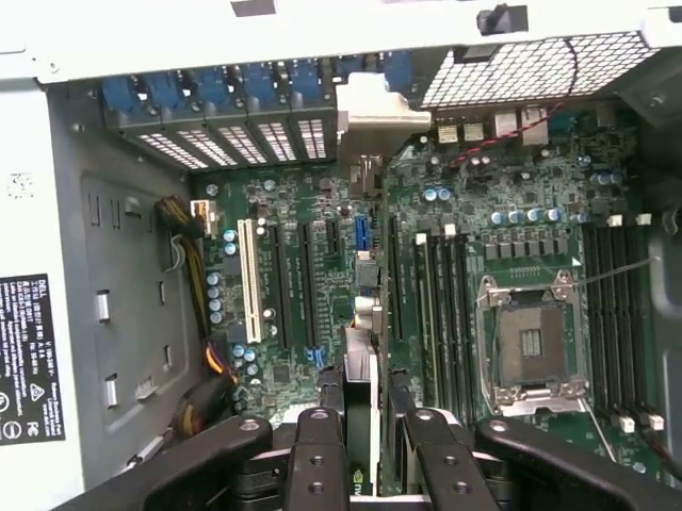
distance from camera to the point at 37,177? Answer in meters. 0.16
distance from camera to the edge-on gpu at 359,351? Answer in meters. 0.15
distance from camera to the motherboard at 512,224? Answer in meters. 0.30
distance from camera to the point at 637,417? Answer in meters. 0.29
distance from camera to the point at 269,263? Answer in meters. 0.30
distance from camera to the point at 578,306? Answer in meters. 0.30
